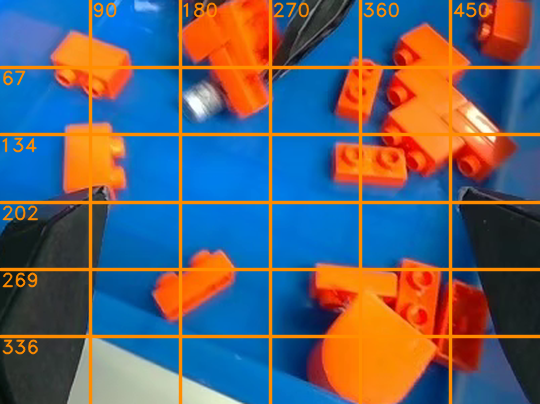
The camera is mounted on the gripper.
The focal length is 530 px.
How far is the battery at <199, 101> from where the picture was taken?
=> 0.225m
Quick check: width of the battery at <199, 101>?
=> 0.019m
